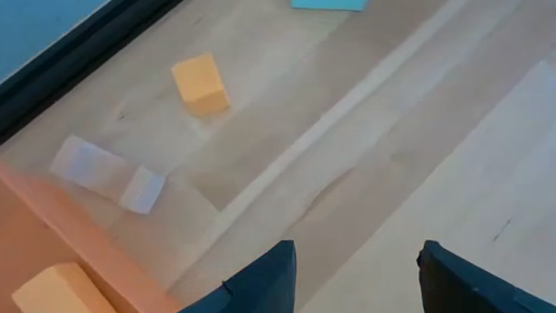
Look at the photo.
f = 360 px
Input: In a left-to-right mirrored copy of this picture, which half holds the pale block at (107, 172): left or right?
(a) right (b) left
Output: (a)
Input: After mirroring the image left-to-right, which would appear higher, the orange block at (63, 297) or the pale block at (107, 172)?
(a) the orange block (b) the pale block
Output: (b)
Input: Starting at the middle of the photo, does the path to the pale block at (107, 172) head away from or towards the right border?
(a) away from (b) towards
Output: (a)
